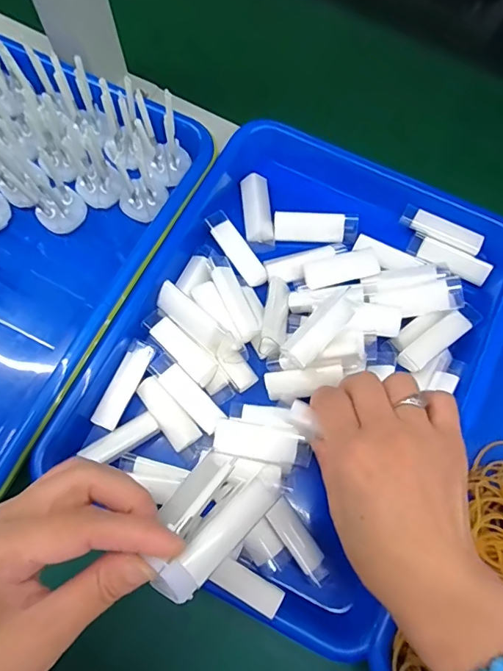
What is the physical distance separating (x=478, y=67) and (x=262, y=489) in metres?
0.672

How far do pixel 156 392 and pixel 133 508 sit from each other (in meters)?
0.123

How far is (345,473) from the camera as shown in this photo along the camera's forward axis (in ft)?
0.782

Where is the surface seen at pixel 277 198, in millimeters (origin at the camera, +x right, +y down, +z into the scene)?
(21, -112, 382)

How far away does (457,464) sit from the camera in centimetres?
24.2

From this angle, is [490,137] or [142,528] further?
[490,137]

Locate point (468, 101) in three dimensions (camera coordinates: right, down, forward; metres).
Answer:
(0.305, -0.327, 0.663)

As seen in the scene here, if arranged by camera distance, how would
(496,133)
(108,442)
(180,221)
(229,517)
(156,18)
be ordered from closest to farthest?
(229,517), (108,442), (180,221), (156,18), (496,133)

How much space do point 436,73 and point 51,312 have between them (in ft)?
2.014

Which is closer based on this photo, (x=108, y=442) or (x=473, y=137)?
(x=108, y=442)

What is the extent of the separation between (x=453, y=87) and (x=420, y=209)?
406 mm

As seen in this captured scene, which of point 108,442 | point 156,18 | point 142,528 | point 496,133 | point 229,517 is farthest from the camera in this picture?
point 496,133

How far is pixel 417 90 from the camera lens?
0.667 meters

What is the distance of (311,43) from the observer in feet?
2.083

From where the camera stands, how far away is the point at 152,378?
0.324 m

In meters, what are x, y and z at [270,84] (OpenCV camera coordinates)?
(0.026, -0.337, 0.640)

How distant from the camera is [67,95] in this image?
0.366 metres

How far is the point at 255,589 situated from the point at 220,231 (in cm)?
25.0

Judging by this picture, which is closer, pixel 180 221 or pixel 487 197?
pixel 180 221

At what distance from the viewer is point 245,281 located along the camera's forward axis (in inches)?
13.90

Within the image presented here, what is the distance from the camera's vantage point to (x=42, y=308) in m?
0.349

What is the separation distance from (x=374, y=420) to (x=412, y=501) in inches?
1.79

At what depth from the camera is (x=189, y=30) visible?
578 millimetres
